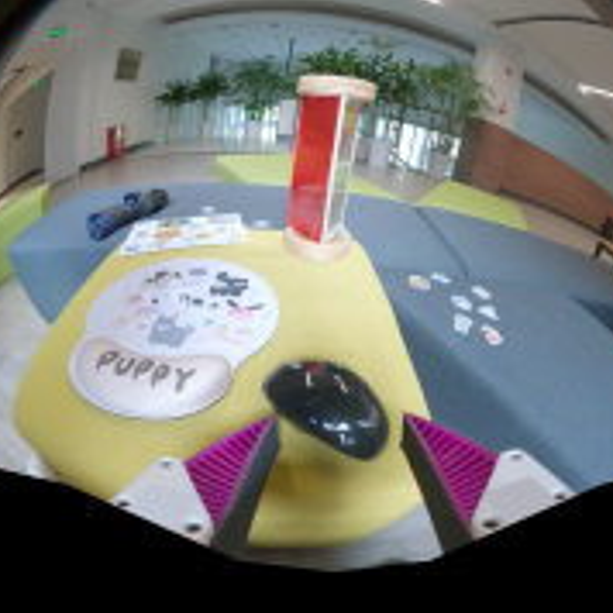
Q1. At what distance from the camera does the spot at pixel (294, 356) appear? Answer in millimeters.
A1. The spot at pixel (294, 356) sits about 274 mm away.

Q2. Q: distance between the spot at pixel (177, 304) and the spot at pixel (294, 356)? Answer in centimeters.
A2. About 14.3 cm, straight-line.

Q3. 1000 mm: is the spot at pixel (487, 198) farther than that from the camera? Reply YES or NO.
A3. YES

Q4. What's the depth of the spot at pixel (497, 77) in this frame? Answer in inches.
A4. 109.6 in, roughly.

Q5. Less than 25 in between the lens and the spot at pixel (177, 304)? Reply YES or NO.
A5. YES

